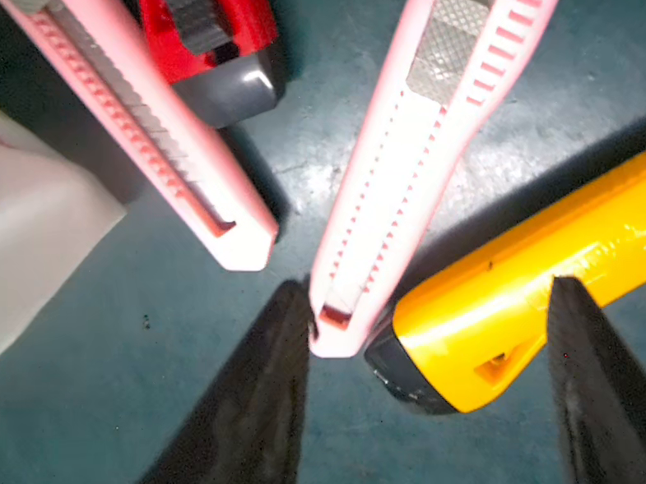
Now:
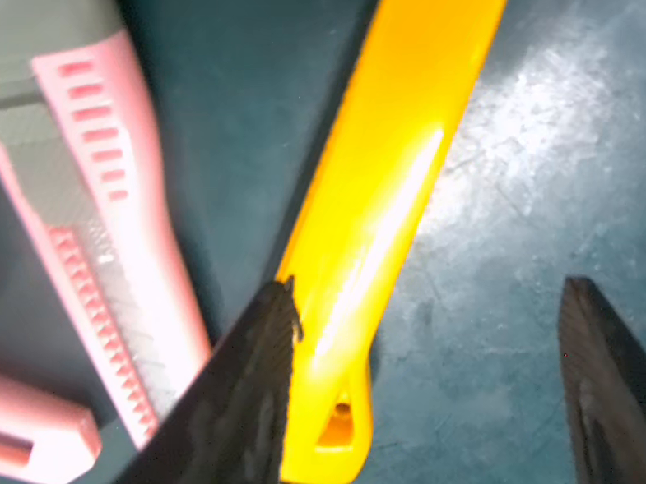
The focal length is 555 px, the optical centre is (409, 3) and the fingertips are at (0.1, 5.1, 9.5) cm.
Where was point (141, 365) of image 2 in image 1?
[375, 225]
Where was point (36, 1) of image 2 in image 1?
out of view
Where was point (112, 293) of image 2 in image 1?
[402, 162]
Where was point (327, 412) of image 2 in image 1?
[493, 353]
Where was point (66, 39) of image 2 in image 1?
out of view
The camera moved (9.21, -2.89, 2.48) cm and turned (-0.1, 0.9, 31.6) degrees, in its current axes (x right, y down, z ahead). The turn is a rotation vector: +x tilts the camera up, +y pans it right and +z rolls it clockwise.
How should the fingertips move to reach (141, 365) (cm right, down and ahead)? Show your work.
Same point in image 1: (375, 225)
Lens distortion: small
With the camera's turn undone = (375, 225) rotated by (0.1, -0.9, -31.6) degrees = (488, 211)
Parallax in x = 488 - 141 = 347 px
Pixels from centre = 488 - 409 = 79 px
Depth = (focal length * move right - pixels from centre * move ahead) / parallax = (555 * 9.21 - 79 * 2.48) / 347 = (5111.55 - 195.92) / 347 = 4915.63 / 347 = 14.2 cm
Right of the camera ≈ -6.8 cm
Down from the camera ≈ 8.7 cm
From the fingertips = (right, down, depth) - fingertips = (-6.8, 8.7, 14.2) - (0.1, 5.1, 9.5) = (-6.9, 3.6, 4.7) cm
Is that point where the fingertips would close? no
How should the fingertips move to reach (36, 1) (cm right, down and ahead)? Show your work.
Same point in image 1: out of view, so can't triangulate
Depth by eye ≈ 11.2 cm
Right of the camera = (x - centre x) * depth / focal length = (36 - 409) * 11.2 / 555 = -7.5 cm
Down from the camera = (y - centre y) * depth / focal length = (1 - 3) * 11.2 / 555 = 0.0 cm
From the fingertips = (right, down, depth) - fingertips = (-7.5, 0.0, 11.2) - (0.1, 5.1, 9.5) = (-7.6, -5.1, 1.7) cm
Is that point where the fingertips would close? no
